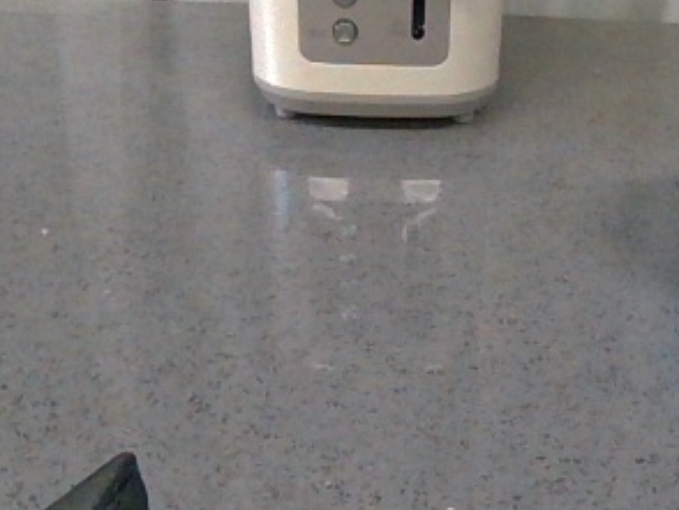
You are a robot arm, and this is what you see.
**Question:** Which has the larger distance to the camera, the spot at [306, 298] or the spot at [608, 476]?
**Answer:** the spot at [306, 298]

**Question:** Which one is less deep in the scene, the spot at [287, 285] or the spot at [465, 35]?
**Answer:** the spot at [287, 285]

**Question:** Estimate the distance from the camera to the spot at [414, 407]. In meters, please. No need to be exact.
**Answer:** 0.35 m

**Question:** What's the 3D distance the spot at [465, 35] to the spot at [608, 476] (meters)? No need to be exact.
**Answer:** 0.31 m

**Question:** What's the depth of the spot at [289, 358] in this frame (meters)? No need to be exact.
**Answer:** 0.38 m

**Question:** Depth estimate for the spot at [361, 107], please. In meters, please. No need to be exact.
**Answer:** 0.57 m

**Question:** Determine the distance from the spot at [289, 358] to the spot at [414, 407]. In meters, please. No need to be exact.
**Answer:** 0.06 m

